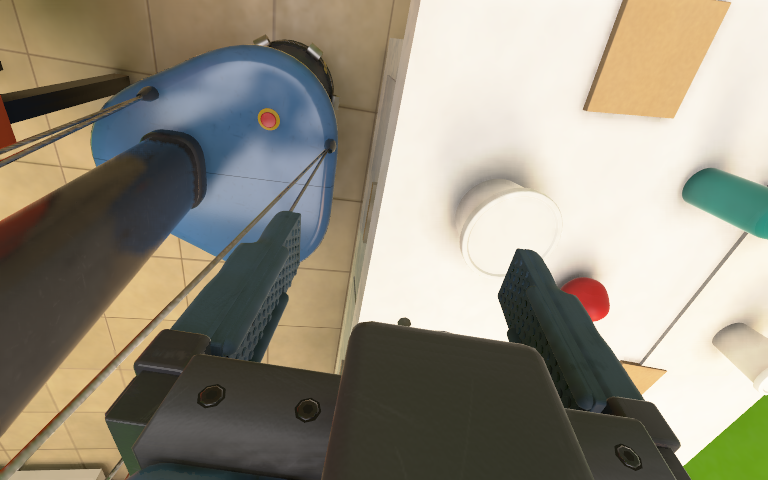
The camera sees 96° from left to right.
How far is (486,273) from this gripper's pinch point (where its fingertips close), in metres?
0.23

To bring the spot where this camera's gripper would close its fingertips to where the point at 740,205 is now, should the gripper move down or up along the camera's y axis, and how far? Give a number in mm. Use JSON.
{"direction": "up", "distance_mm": 43}

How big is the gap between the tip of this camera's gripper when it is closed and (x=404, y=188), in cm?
22.3

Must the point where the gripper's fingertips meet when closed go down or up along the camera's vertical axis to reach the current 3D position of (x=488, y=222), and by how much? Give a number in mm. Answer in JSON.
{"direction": "up", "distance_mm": 25}

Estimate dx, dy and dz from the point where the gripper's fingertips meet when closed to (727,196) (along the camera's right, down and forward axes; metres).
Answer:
(0.353, -0.053, 0.205)

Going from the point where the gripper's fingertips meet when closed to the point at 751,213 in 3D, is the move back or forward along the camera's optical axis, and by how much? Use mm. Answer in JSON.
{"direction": "forward", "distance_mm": 183}

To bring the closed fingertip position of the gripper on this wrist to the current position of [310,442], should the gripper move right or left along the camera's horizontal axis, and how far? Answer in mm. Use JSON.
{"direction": "left", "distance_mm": 22}

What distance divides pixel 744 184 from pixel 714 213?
3.7 cm

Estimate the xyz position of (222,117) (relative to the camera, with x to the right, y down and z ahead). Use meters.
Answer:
(-0.354, -0.269, 0.757)

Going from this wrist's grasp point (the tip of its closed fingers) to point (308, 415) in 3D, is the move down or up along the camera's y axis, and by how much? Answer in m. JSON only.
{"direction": "down", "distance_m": 0.024}

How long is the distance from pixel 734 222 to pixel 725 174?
58mm

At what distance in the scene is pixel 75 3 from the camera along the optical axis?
837mm

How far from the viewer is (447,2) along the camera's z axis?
28.9 cm

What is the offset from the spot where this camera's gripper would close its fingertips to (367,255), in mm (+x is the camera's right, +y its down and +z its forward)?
(-30, 12, 284)

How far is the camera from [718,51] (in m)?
0.34

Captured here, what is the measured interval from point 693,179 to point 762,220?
0.274ft

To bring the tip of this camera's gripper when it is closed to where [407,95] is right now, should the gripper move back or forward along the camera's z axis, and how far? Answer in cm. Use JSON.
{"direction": "forward", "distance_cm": 16.5}

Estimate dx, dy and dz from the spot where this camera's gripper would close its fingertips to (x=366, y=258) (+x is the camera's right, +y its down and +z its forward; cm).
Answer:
(-3.2, 1.7, 29.0)

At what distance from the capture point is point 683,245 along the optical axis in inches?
18.10

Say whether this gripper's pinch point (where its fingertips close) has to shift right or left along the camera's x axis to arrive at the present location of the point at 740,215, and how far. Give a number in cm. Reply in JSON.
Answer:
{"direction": "right", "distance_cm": 35.4}
